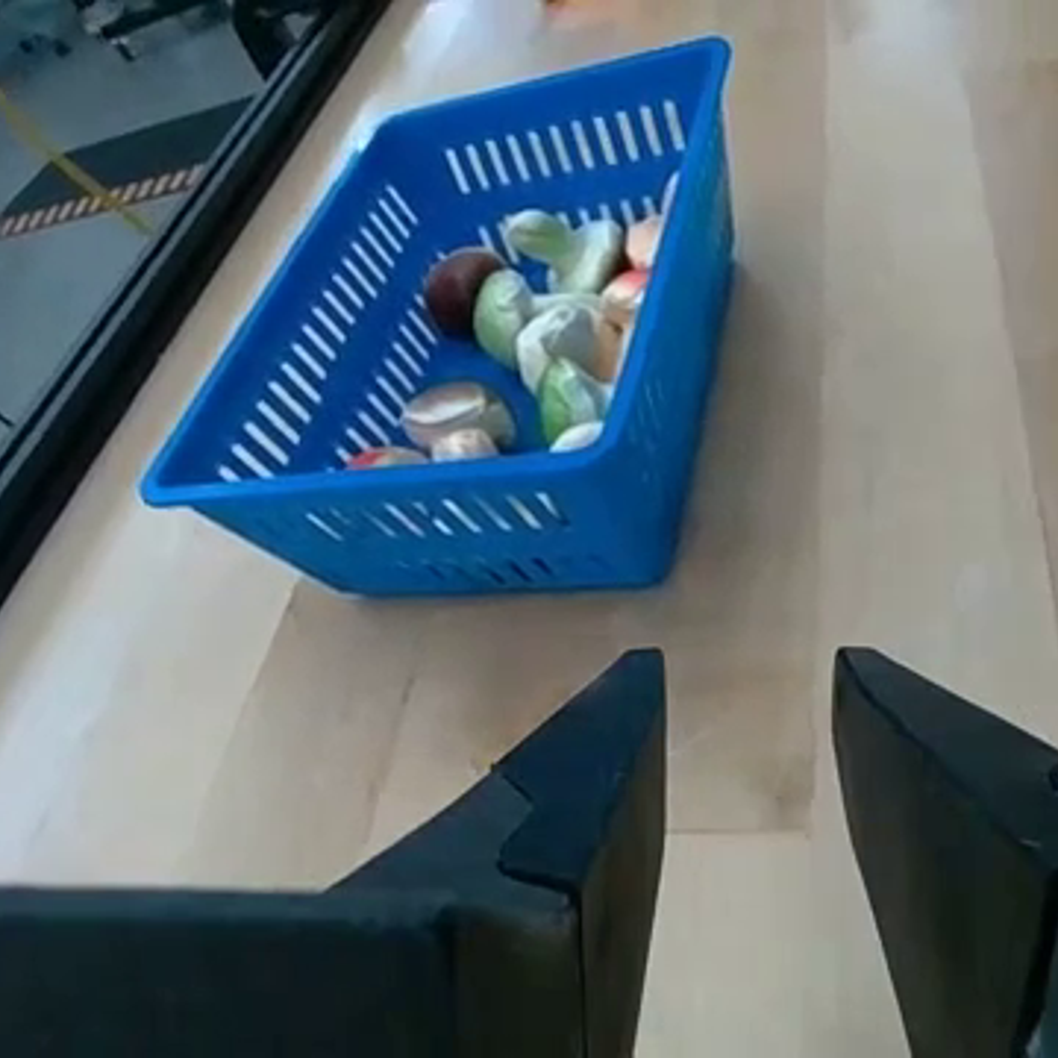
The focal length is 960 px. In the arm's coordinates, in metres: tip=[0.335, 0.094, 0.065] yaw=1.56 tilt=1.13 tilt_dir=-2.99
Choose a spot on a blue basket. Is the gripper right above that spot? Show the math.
Blue basket: pixel (568, 145)
Where the gripper would land: (866, 928)
Gap right in the image ≈ -0.048 m
Gap up in the image ≈ 0.210 m
Image right, in the arm's axes = (cos(yaw), sin(yaw)) = (cos(1.56), sin(1.56)) = (0.011, 1.000)
Image up, in the arm's axes = (-sin(yaw), cos(yaw)) = (-1.000, 0.011)
Move = gap right × image right + gap up × image up = -0.048 × (0.011, 1.000) + 0.210 × (-1.000, 0.011) = (-0.211, -0.046) m
New position = tip + move = (0.335, 0.094) + (-0.211, -0.046) = (0.124, 0.048) m
Length of the move = √((-0.211)² + (-0.046)²) = 0.216 m
Lined up (within 0.02 m)? 0.216 ≥ 0.02, so no
